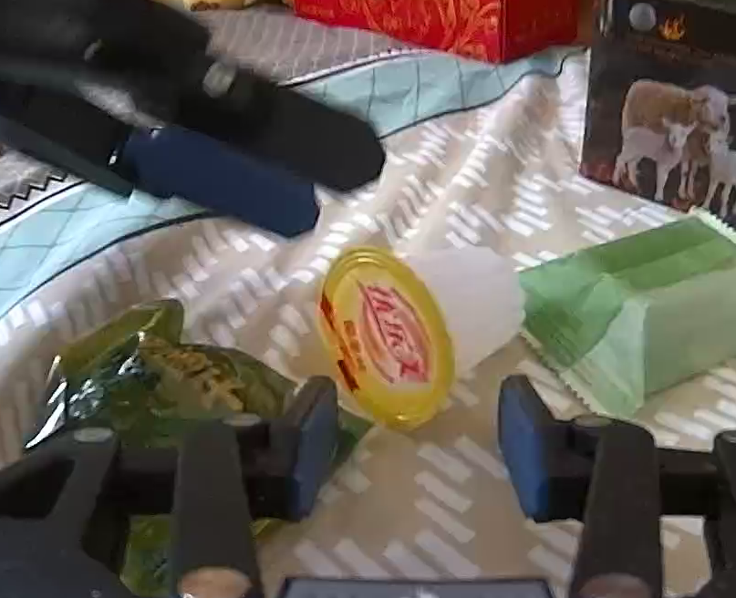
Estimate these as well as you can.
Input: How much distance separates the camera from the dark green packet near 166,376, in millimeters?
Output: 149 millimeters
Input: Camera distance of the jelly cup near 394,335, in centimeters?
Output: 13.3 centimeters
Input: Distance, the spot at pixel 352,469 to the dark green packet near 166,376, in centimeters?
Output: 4.7 centimeters
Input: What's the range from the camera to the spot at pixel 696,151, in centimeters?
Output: 21.2 centimeters
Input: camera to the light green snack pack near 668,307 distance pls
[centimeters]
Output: 15.4 centimeters
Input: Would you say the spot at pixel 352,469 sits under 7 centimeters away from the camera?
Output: no
